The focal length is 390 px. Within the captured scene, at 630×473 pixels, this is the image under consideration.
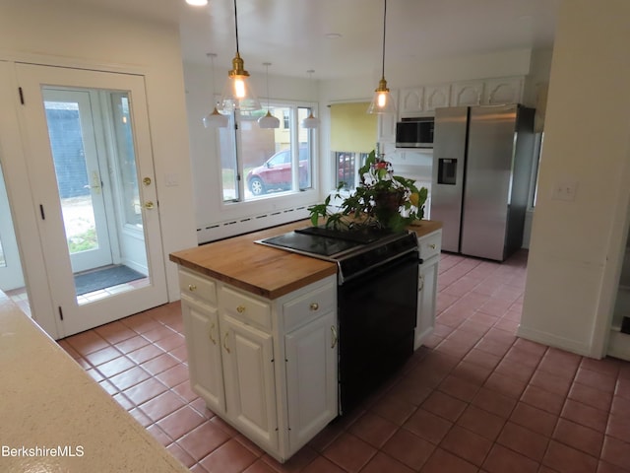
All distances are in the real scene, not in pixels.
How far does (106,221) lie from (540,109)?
4.84 m

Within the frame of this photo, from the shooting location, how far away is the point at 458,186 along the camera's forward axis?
4.76m

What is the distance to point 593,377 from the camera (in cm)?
249

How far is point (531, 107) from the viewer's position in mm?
4699

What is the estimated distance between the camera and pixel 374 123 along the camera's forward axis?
19.9 feet

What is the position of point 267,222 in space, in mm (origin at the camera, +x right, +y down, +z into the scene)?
(-777, -232, 6371)

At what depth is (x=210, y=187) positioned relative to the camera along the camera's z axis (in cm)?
555

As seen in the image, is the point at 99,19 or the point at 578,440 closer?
the point at 578,440

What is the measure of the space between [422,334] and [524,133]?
308cm

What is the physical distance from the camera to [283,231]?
2521mm

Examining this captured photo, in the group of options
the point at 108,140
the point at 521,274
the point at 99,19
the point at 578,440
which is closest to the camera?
the point at 578,440

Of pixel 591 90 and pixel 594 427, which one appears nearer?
pixel 594 427

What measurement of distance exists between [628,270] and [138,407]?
3.43 metres

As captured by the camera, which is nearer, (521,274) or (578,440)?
(578,440)

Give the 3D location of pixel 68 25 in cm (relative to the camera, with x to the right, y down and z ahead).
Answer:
(-174, -149, 277)

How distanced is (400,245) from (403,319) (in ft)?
1.57

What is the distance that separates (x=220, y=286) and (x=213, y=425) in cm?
85

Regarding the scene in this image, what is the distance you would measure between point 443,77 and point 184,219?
3.73 m

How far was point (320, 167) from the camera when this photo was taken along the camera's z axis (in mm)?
7066

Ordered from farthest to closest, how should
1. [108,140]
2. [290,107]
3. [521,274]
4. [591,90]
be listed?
[290,107] > [521,274] > [108,140] > [591,90]

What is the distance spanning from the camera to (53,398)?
83cm

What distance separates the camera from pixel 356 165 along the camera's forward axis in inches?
265

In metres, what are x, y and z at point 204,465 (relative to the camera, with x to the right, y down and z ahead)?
(-0.52, 1.08, 1.85)
